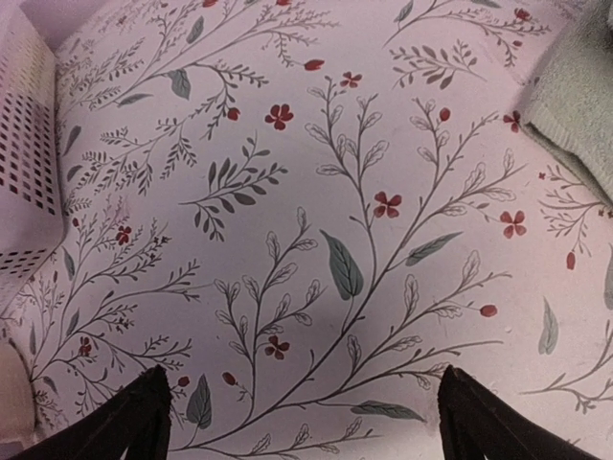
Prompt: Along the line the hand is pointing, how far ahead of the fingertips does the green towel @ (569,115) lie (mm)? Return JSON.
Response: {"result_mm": 75}

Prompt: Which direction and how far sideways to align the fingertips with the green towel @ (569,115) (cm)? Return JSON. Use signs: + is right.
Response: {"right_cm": 13.8}

